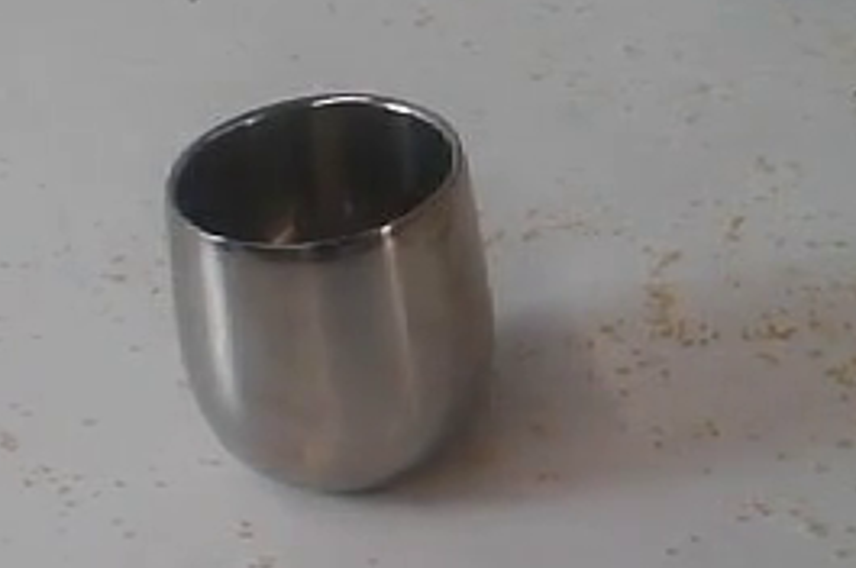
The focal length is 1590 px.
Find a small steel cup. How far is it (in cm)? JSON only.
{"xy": [334, 314], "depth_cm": 33.2}
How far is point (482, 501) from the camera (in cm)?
36.6
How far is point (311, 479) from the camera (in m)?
0.365
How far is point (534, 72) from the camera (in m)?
0.528
